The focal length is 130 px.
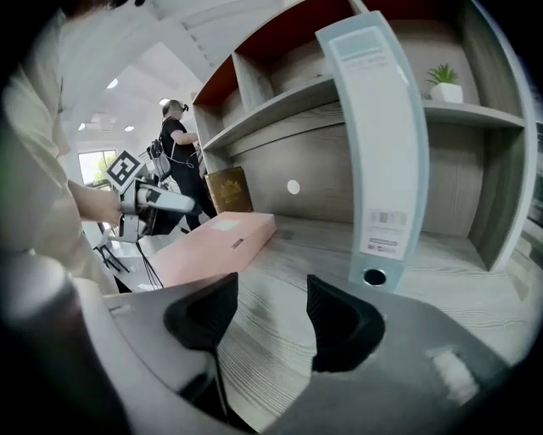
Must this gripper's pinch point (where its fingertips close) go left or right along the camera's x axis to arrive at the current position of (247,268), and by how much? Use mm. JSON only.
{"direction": "left", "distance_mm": 48}

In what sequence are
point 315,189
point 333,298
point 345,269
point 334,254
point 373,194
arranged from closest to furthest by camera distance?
point 333,298 → point 373,194 → point 345,269 → point 334,254 → point 315,189

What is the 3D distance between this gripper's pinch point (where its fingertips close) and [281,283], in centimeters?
14.9

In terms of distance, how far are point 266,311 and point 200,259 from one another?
0.168 meters

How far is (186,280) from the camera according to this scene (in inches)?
7.51

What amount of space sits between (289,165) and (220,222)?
11.85 inches

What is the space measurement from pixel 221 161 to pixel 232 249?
443 mm

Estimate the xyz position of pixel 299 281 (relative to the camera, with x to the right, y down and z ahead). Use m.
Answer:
(0.054, 0.129, 0.222)

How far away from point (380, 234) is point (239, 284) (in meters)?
0.257

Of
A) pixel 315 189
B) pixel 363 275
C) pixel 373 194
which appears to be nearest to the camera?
pixel 373 194

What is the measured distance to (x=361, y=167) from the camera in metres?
0.086

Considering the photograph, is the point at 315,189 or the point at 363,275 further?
the point at 315,189

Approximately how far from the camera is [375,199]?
3.42 inches

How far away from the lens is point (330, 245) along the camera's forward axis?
288 mm

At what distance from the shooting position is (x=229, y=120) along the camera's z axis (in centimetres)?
48.2

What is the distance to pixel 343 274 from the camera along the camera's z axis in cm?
20.7

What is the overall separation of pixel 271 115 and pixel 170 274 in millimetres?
440

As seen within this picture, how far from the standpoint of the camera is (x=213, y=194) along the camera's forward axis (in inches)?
19.25

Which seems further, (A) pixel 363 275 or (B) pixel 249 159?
(B) pixel 249 159

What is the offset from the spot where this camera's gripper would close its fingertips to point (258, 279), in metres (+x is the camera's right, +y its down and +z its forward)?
(-0.018, 0.085, 0.142)

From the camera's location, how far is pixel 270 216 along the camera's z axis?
386 mm

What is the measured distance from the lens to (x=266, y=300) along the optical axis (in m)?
0.200

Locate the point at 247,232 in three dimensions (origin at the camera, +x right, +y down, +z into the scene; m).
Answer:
(-0.058, 0.048, 0.316)

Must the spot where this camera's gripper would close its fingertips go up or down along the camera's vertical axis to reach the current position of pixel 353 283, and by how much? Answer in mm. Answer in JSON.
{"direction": "down", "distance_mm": 34}

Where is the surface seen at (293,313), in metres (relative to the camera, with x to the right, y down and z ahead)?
(0.035, 0.155, 0.169)

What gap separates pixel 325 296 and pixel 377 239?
0.241 ft
